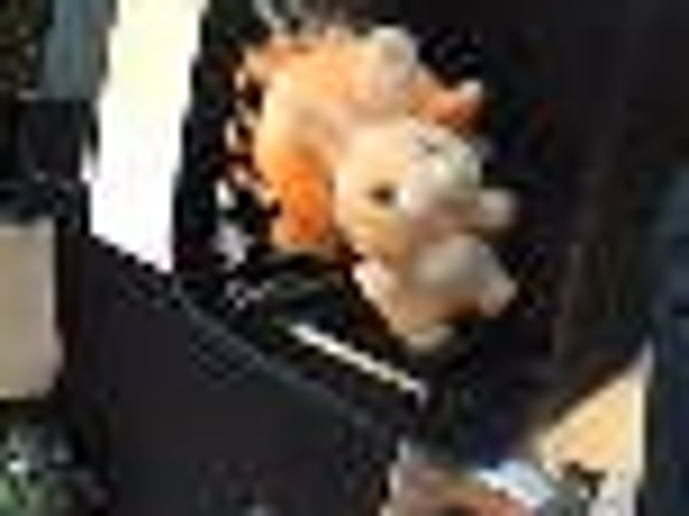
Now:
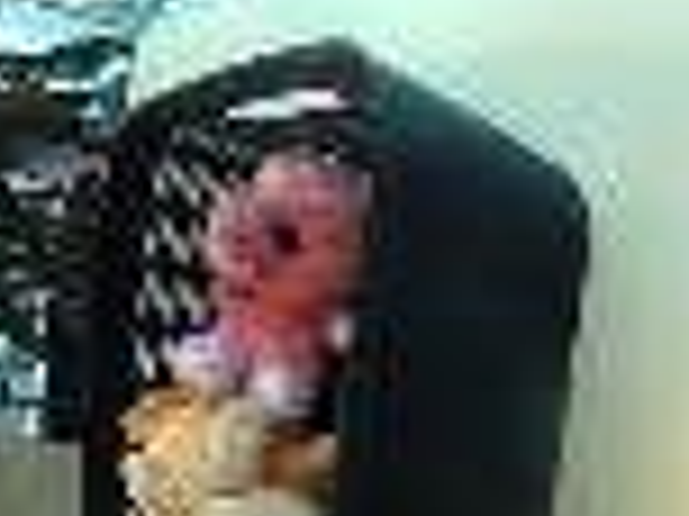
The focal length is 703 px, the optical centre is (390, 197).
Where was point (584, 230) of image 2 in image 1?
out of view
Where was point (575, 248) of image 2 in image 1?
out of view
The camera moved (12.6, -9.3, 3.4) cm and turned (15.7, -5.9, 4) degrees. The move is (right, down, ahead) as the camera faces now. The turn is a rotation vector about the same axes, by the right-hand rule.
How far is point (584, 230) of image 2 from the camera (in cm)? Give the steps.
Match in image 1: out of view, so can't triangulate
Depth by eye: about 30.9 cm
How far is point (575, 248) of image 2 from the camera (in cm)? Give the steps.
Match in image 1: out of view, so can't triangulate
Depth by eye: about 30.3 cm
